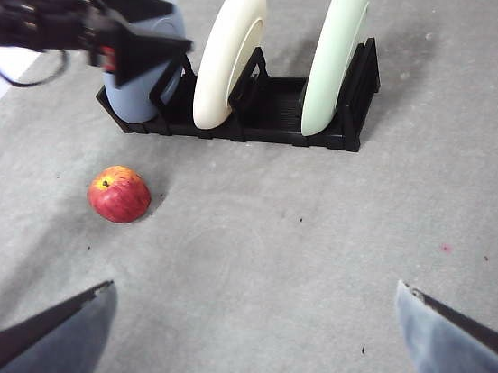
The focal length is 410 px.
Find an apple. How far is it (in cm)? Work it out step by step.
Pixel: (119, 195)
Opposite edges: (98, 174), (140, 216)
Apparent size = sqrt((140 - 98)^2 + (216 - 174)^2) = 59 px
Real size ≈ 7.7 cm
Distance from the camera = focal length * real size / apparent size = 410 * 7.7 / 59 = 53.5 cm
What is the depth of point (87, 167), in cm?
66.2
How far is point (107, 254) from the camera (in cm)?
54.5
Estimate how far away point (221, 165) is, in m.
0.570
